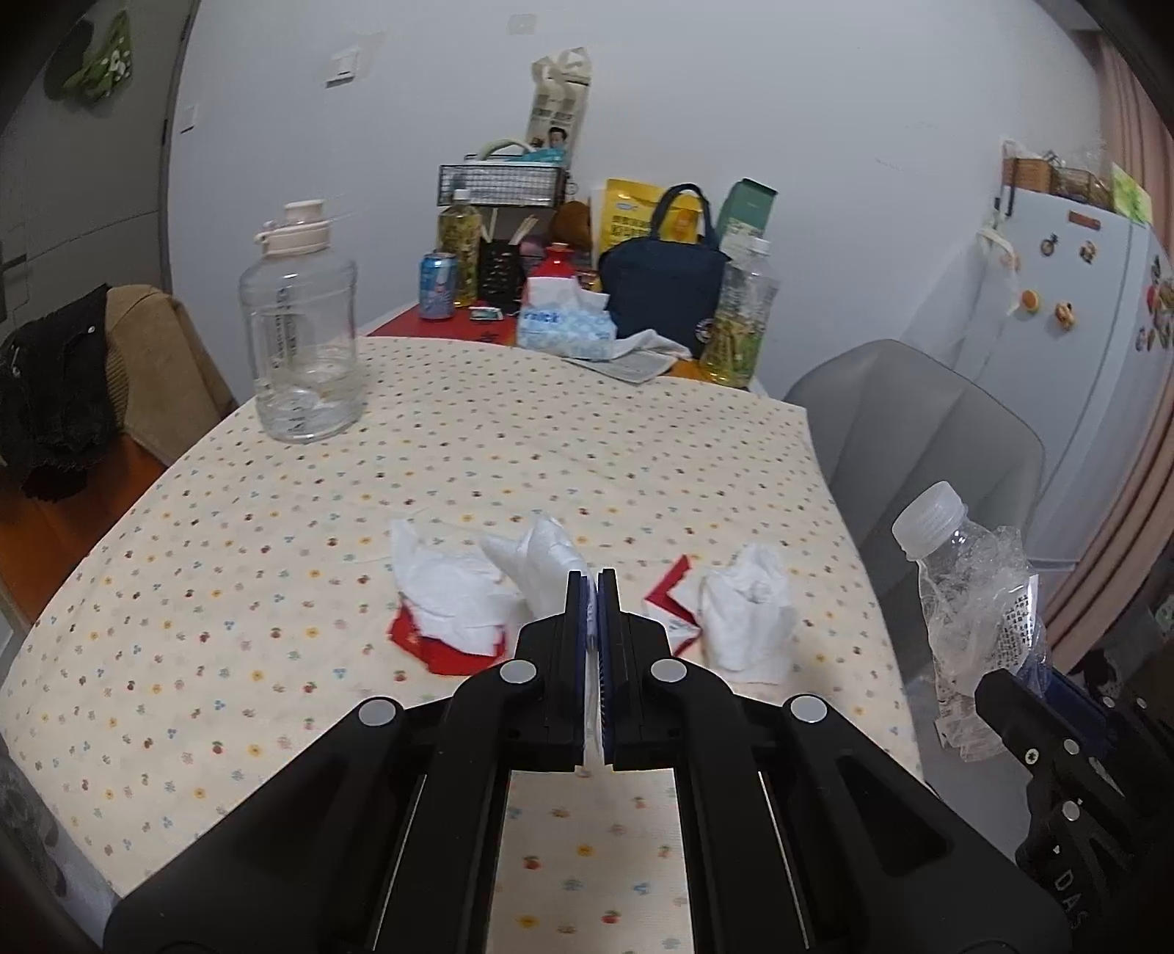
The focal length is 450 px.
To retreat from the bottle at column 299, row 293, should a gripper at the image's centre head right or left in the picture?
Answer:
Right
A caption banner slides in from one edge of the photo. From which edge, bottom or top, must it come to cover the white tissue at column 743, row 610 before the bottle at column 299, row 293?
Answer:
Bottom
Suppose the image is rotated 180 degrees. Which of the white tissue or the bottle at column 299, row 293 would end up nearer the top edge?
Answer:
The white tissue
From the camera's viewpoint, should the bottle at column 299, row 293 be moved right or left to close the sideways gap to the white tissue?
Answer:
Right
